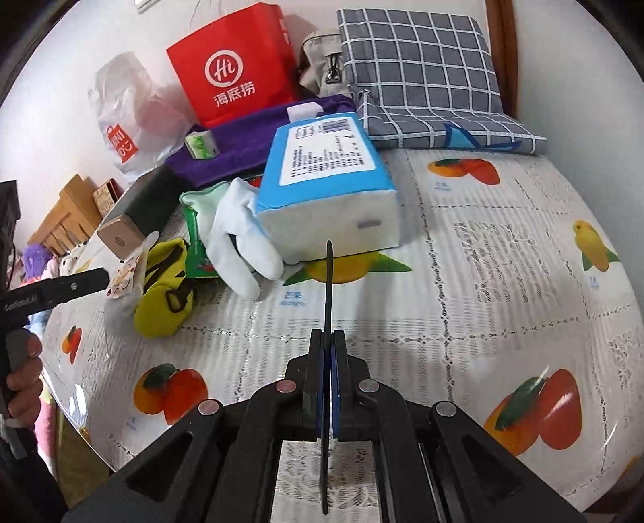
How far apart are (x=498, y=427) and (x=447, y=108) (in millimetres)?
424

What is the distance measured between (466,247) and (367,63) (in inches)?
13.07

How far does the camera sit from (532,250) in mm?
148

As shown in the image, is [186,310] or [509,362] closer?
[509,362]

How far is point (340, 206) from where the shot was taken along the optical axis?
145 millimetres

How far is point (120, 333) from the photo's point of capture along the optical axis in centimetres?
18.3

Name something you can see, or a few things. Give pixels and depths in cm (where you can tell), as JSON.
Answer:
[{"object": "thin dark strip", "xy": [329, 290]}, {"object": "white glove", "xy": [238, 237], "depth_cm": 16.3}]

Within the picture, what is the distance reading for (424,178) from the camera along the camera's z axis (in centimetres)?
22.1

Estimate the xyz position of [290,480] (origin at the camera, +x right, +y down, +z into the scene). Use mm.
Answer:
(-20, 111, 98)

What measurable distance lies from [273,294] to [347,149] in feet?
0.391

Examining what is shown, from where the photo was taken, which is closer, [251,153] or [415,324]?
[415,324]

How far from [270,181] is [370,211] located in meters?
0.072

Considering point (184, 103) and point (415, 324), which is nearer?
point (415, 324)

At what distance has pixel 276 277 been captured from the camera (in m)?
0.164

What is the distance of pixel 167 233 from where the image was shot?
0.267 m

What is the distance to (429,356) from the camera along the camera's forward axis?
0.414 ft

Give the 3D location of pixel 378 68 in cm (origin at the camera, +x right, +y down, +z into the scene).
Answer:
(8.0, -32.1, 28.2)

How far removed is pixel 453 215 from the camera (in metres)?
0.186
